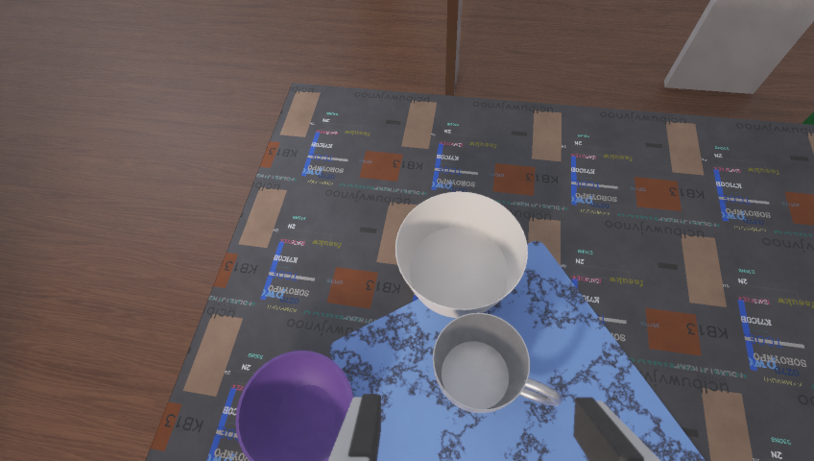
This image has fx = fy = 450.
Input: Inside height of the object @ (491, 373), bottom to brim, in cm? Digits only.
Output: 7.6
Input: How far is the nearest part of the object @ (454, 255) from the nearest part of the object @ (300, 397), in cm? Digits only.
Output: 11.1
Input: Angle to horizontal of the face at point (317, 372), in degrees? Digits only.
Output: 54
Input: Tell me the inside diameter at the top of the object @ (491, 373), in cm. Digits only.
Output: 9.1
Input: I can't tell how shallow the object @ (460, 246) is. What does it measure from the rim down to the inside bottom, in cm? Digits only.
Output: 6.5
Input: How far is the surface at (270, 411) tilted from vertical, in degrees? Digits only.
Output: 46
